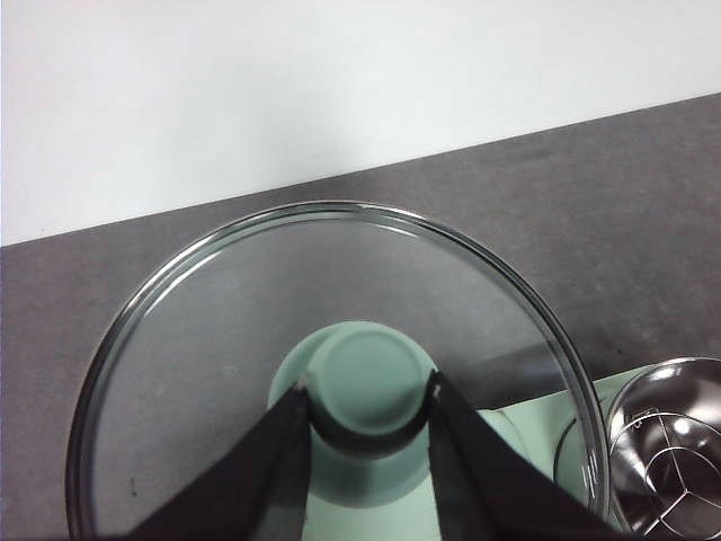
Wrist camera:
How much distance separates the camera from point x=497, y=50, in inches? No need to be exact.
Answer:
20 in.
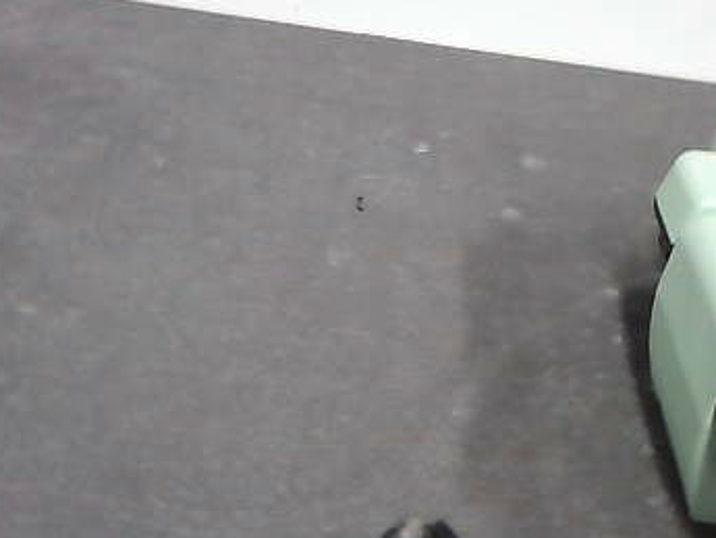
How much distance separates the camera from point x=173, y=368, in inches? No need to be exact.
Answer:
13 in.
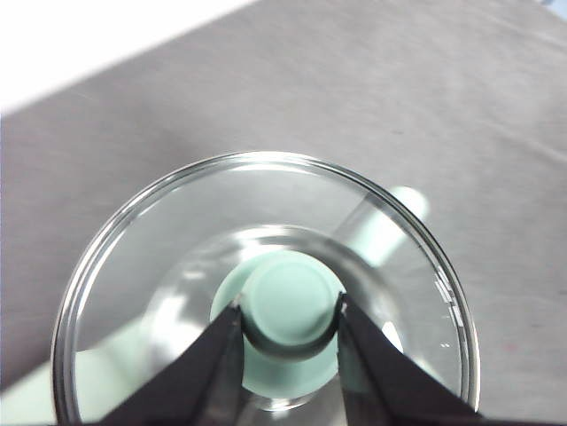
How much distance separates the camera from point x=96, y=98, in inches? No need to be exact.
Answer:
19 in.
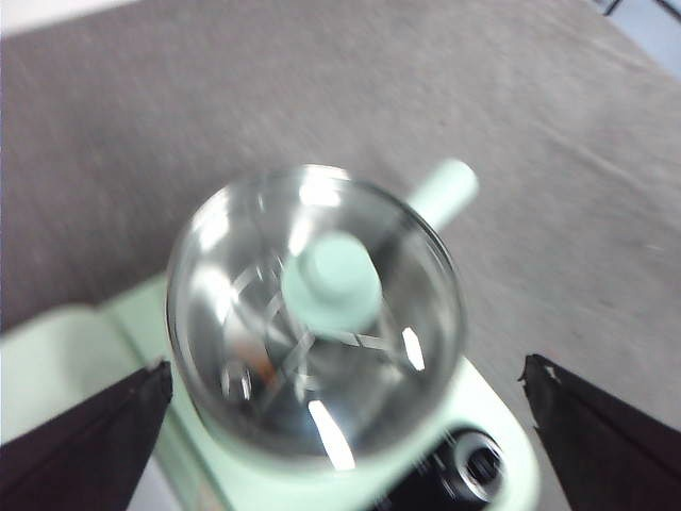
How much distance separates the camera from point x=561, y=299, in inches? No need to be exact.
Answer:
18 in.
